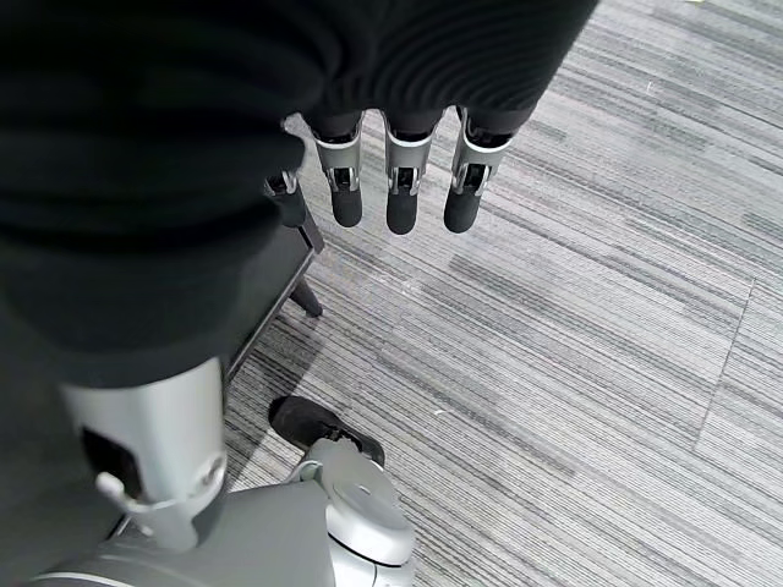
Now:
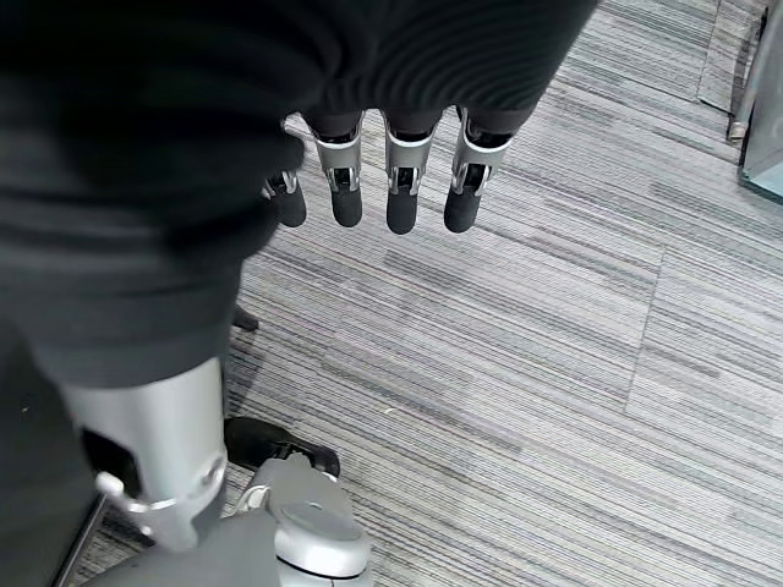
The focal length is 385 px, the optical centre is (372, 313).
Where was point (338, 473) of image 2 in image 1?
[383, 465]
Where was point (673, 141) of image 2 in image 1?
[771, 172]
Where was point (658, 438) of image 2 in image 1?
[728, 483]
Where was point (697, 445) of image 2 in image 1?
[771, 497]
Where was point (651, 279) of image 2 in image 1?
[736, 313]
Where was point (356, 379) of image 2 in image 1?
[409, 376]
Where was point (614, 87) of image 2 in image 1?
[710, 112]
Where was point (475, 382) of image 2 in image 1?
[532, 396]
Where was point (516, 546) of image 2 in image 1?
[558, 572]
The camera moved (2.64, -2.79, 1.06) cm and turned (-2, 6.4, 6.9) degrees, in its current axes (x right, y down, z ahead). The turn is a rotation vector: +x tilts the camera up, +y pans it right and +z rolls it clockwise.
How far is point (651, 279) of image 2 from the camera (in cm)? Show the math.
Match in image 1: (736, 313)
Lens distortion: small
Corrected for the turn = (736, 313) rotated by (2, -6.4, -6.9) degrees = (660, 263)
Disparity in y = 263 - 279 = -16 px
Pixels from centre = 263 - 313 = -50 px
Depth = (focal length × move down - pixels from centre × move ahead) / disparity = (385 × (-2.79) - (-50) × 1.06) / (-16) = (-1074.15 - (-53)) / (-16) = -1021.15 / (-16) = 63.8 cm
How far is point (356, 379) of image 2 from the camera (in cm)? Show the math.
Match in image 1: (409, 376)
Lens distortion: small
Corrected for the turn = (409, 376) rotated by (2, -6.4, -6.9) degrees = (372, 360)
Disparity in y = 360 - 379 = -19 px
Pixels from centre = 360 - 313 = 47 px
Depth = (focal length × move down - pixels from centre × move ahead) / disparity = (385 × (-2.79) - 47 × 1.06) / (-19) = (-1074.15 - 49.82) / (-19) = -1123.97 / (-19) = 59.2 cm
